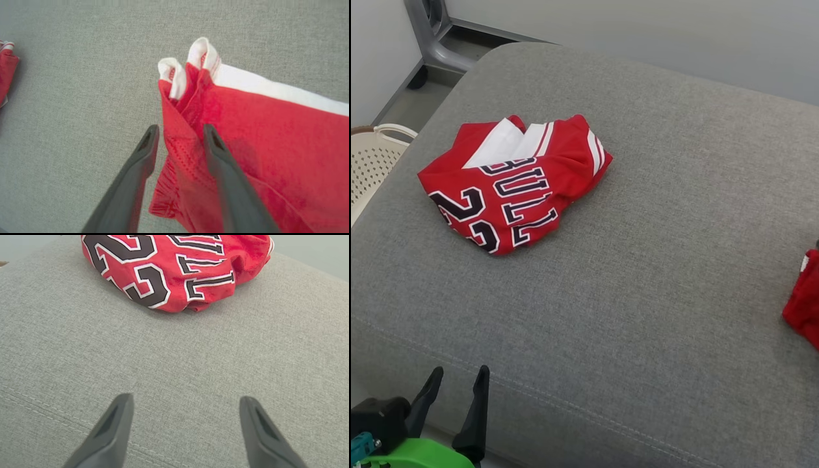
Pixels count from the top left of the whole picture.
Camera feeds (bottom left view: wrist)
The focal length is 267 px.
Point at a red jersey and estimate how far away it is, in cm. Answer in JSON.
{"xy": [173, 259], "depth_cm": 25.9}
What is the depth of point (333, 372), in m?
0.278
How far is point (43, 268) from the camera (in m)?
0.291
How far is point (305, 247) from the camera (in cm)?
78.2
